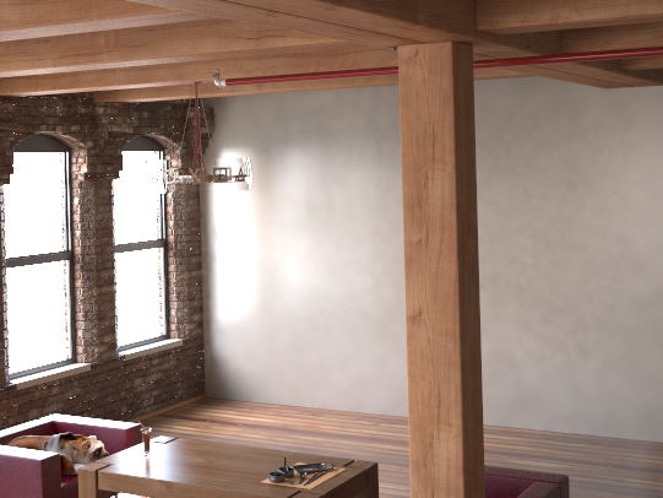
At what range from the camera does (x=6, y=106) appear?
348 inches

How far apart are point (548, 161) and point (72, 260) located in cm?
450

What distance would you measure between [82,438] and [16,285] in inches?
89.4

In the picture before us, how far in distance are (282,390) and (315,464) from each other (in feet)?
14.2

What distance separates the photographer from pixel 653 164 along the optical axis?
31.0 ft

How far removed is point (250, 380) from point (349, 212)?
7.07ft

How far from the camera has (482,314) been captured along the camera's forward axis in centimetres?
1031

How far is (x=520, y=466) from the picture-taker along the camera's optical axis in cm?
899

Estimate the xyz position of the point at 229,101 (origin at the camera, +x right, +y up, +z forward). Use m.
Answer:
(-1.08, 1.57, 11.42)

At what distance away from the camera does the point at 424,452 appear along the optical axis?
218 inches

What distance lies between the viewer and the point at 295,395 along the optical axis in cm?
1134

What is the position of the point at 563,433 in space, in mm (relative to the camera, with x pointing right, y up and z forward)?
(2084, -1652, 10005)

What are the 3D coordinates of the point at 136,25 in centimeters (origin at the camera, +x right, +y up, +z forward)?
(-85, 97, 464)

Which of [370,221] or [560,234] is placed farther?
[370,221]

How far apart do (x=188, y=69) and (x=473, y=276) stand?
3184mm

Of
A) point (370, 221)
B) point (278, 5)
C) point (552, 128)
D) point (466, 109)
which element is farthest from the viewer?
point (370, 221)

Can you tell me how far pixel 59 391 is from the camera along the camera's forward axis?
32.3 feet

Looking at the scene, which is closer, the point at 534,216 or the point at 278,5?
the point at 278,5

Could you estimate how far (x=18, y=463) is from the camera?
24.1 feet

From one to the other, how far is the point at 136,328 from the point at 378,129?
10.4 ft

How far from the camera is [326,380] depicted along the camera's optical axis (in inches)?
439

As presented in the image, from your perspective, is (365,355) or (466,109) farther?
(365,355)

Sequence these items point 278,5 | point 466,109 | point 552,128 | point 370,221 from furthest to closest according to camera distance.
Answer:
point 370,221
point 552,128
point 466,109
point 278,5
